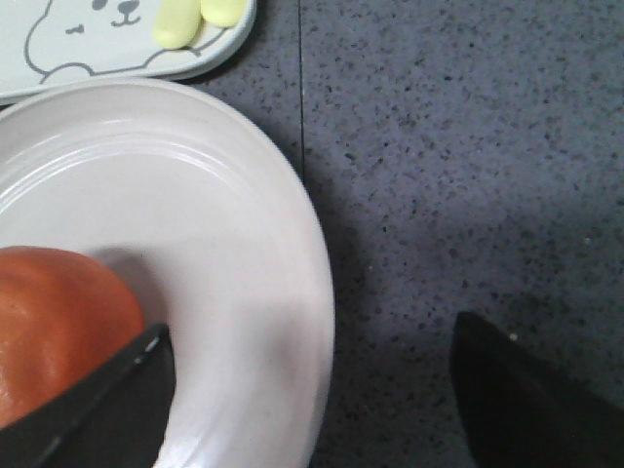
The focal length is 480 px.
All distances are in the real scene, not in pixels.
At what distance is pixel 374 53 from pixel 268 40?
4.9 centimetres

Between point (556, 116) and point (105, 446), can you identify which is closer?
point (105, 446)

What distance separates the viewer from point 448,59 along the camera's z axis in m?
0.193

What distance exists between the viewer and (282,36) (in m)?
0.215

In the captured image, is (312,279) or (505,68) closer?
(312,279)

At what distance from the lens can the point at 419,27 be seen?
20.1 centimetres

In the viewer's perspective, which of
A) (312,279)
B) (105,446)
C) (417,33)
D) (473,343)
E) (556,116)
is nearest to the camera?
(105,446)

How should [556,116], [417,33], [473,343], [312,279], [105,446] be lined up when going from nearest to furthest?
1. [105,446]
2. [473,343]
3. [312,279]
4. [556,116]
5. [417,33]

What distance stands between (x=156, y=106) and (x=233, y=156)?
0.041m

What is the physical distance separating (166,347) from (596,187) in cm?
14.5

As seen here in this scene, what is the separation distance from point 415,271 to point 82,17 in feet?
0.689

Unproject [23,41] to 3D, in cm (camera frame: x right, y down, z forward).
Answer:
(-14.7, -9.3, 24.9)

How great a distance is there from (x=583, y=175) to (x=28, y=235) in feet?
0.701

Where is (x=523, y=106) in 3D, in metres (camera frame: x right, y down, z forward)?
(0.079, -0.043, 0.178)

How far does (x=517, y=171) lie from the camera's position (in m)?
0.170

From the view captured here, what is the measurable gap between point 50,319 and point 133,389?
0.182 ft

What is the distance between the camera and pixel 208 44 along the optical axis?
0.218 meters

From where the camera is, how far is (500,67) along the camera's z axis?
18.6 centimetres

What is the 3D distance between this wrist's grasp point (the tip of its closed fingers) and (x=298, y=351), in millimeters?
33

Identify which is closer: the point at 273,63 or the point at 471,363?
the point at 471,363

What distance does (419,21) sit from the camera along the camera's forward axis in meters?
0.202

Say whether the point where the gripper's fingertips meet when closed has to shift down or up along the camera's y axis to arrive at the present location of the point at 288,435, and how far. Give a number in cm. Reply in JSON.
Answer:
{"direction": "down", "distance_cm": 2.8}

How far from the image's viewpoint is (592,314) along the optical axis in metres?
0.149

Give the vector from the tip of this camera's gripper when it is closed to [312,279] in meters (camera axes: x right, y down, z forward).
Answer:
(-0.002, -0.015, 0.030)

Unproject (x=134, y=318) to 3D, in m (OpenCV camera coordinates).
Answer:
(-0.057, 0.031, 0.157)

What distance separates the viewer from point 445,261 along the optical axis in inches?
6.46

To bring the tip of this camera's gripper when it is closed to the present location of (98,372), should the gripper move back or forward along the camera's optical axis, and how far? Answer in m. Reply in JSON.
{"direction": "back", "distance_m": 0.027}
